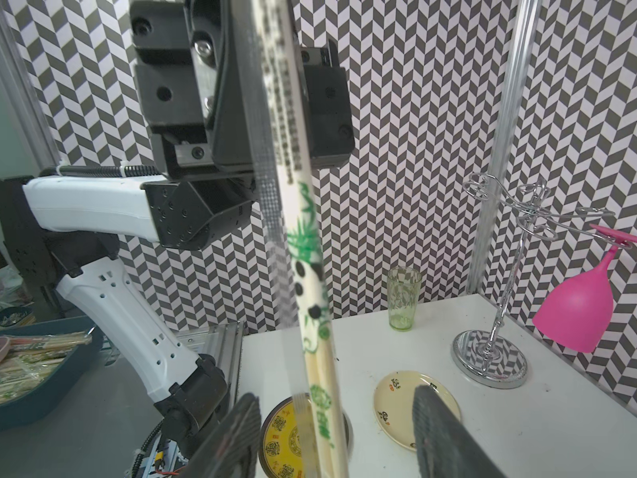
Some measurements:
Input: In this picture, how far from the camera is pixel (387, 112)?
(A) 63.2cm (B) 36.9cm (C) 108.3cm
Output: A
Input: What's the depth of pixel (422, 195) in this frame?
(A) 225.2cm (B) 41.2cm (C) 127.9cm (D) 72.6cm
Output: D
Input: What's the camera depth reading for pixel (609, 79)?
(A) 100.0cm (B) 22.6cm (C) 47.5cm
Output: C
